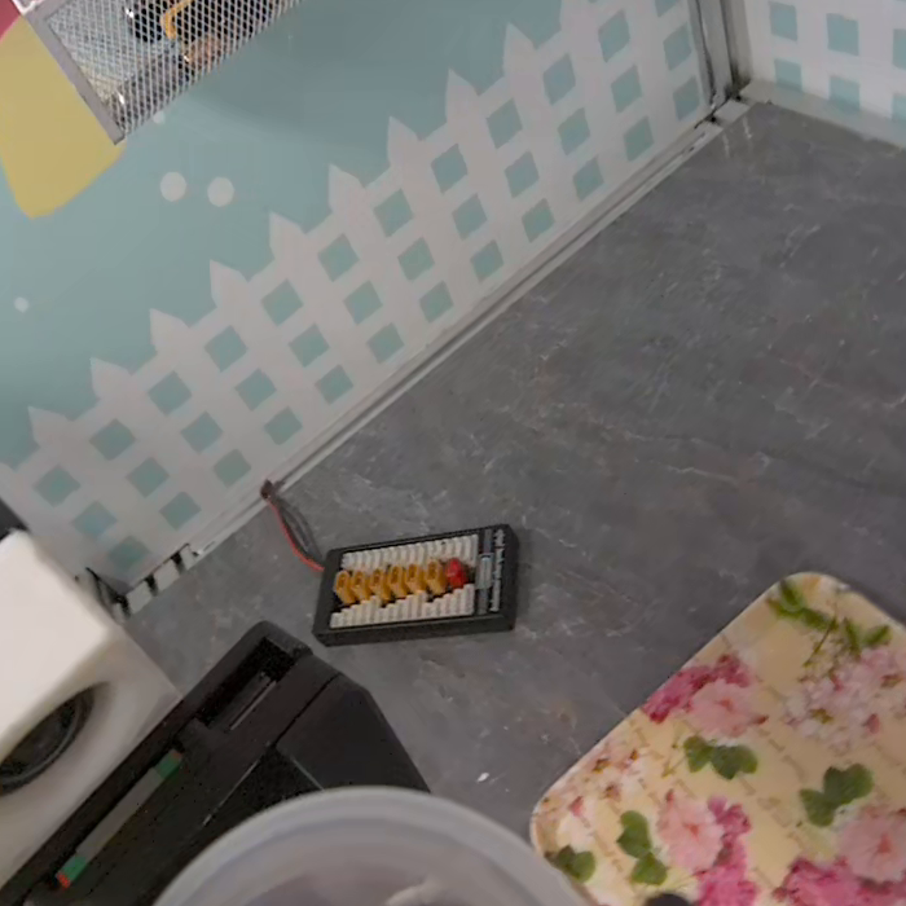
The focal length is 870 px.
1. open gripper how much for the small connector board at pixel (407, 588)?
Approximately 6.7 cm.
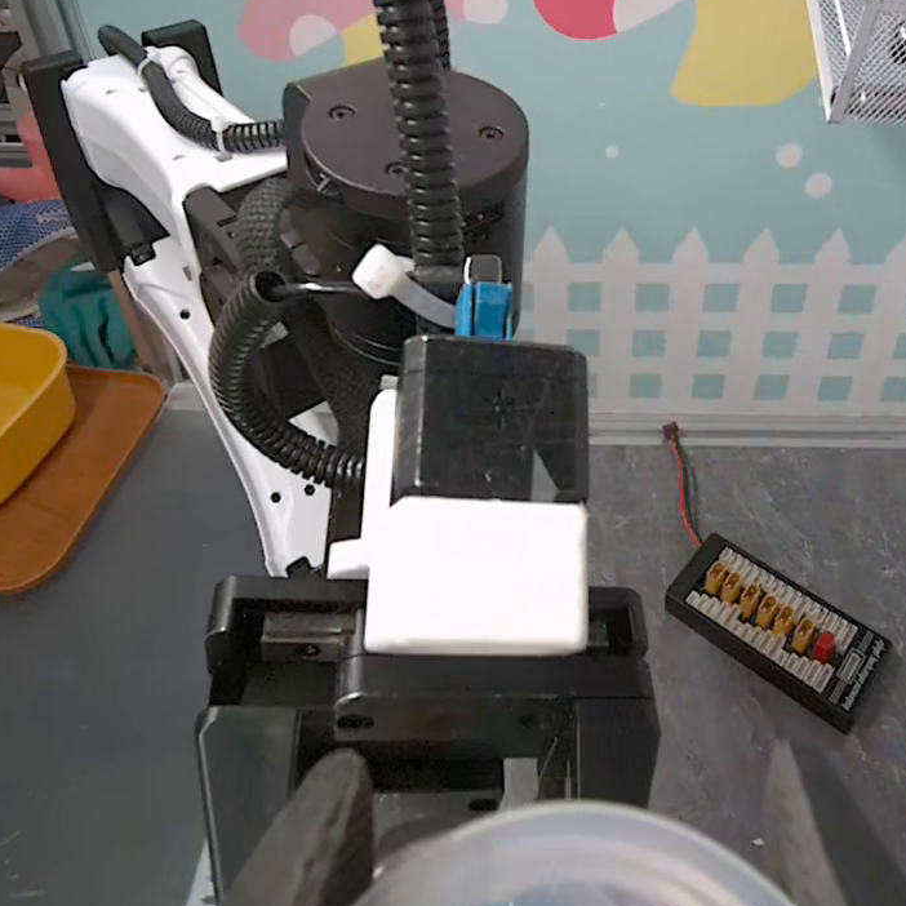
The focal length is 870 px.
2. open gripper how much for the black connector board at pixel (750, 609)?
Approximately 6.9 cm.
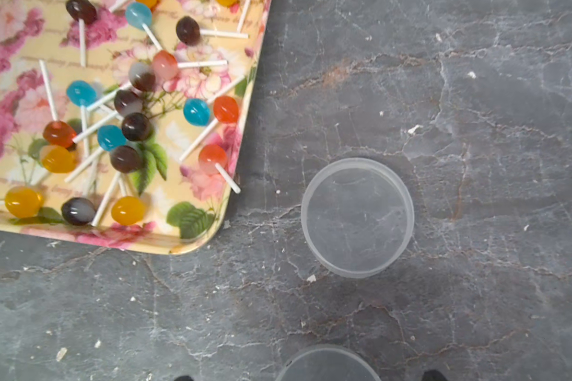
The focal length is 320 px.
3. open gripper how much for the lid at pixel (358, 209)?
Approximately 5.6 cm.
